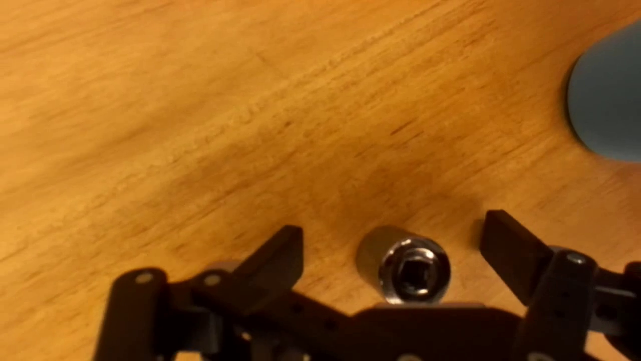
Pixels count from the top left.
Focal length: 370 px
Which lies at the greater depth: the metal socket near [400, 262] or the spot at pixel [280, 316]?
metal socket near [400, 262]

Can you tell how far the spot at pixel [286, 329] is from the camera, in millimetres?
92

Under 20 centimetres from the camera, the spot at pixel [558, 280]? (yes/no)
Yes.

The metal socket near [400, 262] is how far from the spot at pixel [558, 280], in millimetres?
45

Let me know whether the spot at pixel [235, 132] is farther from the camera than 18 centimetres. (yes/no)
No.

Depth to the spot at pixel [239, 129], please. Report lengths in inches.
5

